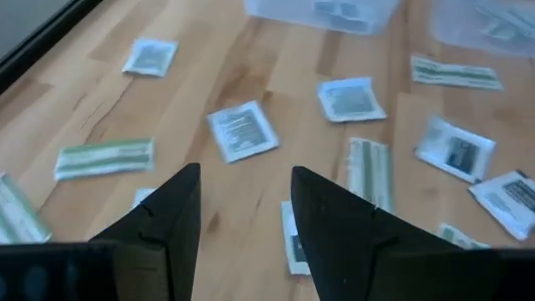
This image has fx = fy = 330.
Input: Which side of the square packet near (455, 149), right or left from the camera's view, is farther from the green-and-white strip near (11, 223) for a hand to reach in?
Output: Right.
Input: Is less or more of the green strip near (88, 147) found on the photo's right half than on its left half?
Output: Less.
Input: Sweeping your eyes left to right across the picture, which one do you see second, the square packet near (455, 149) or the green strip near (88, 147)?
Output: The square packet.
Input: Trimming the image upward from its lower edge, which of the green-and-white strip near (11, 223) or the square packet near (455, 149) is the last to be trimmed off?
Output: The square packet.
